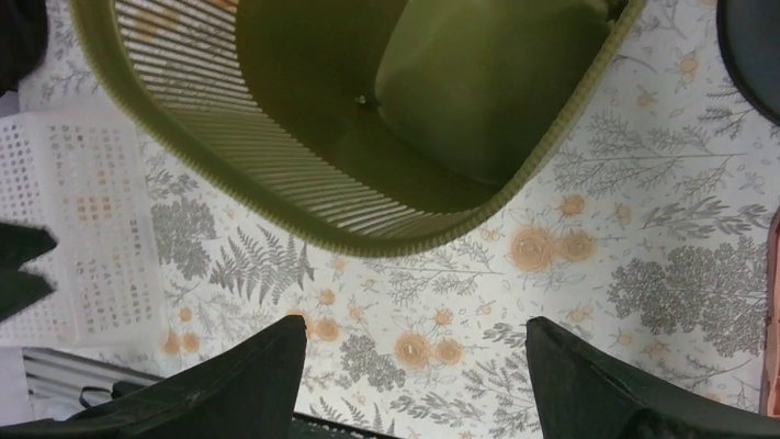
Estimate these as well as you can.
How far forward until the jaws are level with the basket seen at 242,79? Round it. 20 centimeters
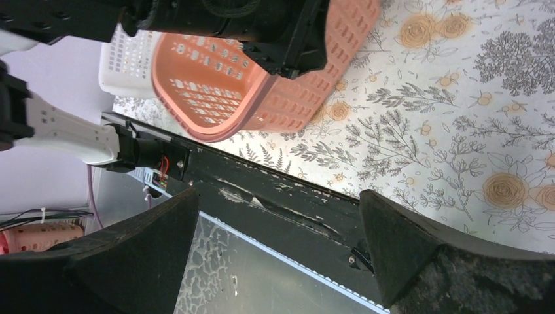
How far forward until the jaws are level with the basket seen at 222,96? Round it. 29 centimeters
